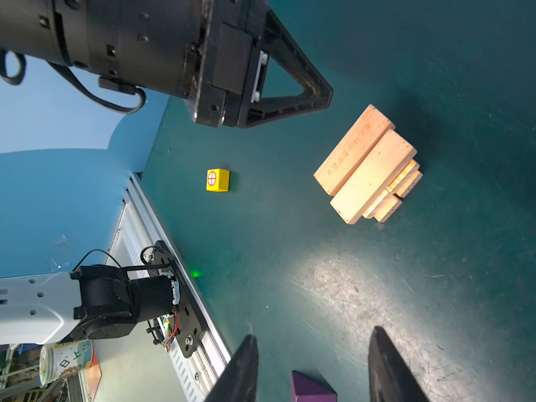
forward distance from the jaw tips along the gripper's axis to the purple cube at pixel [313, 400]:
2.9 in
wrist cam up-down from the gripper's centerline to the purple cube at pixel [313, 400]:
Down by 7.1 in
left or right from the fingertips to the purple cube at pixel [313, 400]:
Right
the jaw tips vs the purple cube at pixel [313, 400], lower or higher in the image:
Higher
